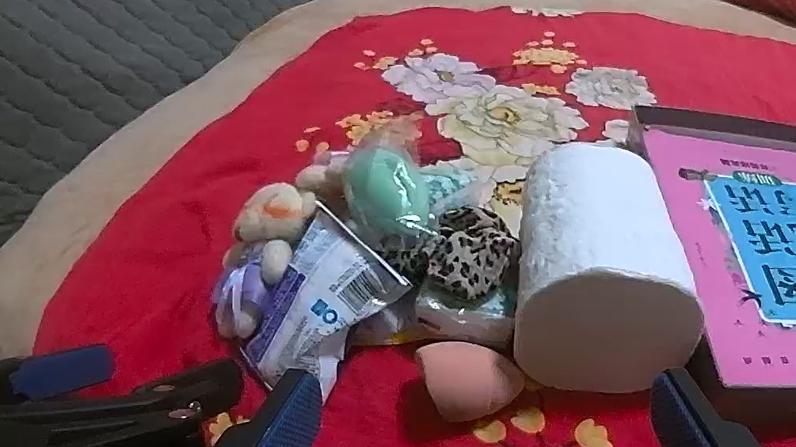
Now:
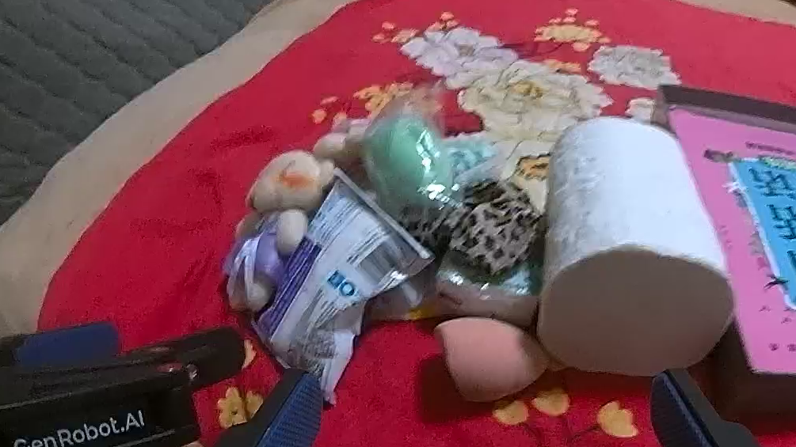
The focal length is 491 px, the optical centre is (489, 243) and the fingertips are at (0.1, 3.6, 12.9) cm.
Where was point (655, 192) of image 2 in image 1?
[623, 216]
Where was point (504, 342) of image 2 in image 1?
[481, 365]
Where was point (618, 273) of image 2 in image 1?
[588, 296]
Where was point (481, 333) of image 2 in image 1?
[460, 356]
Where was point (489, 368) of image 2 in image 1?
[468, 389]
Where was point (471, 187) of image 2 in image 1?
[447, 215]
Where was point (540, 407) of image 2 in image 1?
[518, 425]
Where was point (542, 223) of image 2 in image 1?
[516, 248]
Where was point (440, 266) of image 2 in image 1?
[419, 292]
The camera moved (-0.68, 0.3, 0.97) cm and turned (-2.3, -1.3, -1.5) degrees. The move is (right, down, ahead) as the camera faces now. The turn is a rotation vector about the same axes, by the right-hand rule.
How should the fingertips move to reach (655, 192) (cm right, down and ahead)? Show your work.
In image 1: (623, 216)
Lens distortion: too large to triangulate
Estimated depth ≈ 22.3 cm
Right of the camera ≈ 7.9 cm
Down from the camera ≈ -2.4 cm
Offset = (right, down, depth) − fingertips = (7.9, -2.4, 22.3) − (0.1, 3.6, 12.9) = (7.8, -6.0, 9.4) cm
Between the fingers? no
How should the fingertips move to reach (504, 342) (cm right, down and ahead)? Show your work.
In image 1: (481, 365)
Lens distortion: small
Corrected for the turn = (481, 365) rotated by (2.3, 1.3, 1.5) degrees = (489, 344)
Shift in x = 489 − 504 = -15 px
Pixels from centre = 489 − 489 = 0 px
Depth = (focal length × move right − pixels from centre × move ahead) / shift = (491 × (-0.68) − 0 × 0.97) / (-15) = (-333.88 − 0) / (-15) = -333.88 / (-15) = 22.3 cm
Right of the camera = (x − centre x) × depth / focal length = (504 − 489) × 22.3 / 491 = 0.7 cm
Down from the camera = (y − centre y) × depth / focal length = (342 − 243) × 22.3 / 491 = 4.5 cm
Offset = (right, down, depth) − fingertips = (0.7, 4.5, 22.3) − (0.1, 3.6, 12.9) = (0.6, 0.9, 9.4) cm
Between the fingers? no
